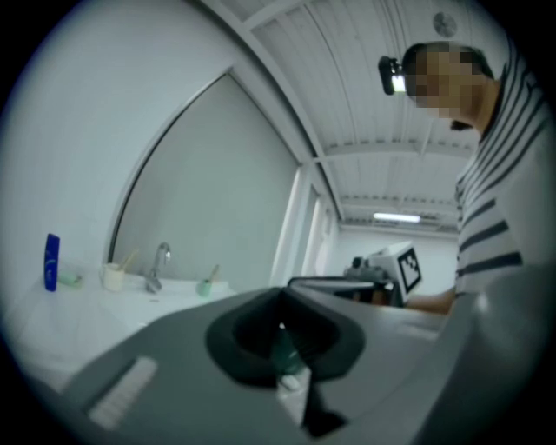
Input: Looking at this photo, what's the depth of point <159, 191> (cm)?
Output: about 58.1 cm
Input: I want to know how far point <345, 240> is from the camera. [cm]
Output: about 386.5 cm
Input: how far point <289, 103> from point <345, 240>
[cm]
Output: about 382.2 cm
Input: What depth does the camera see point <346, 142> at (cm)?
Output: about 164.0 cm
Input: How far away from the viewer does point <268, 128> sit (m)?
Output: about 1.297 m
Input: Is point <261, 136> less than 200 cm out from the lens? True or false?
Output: true
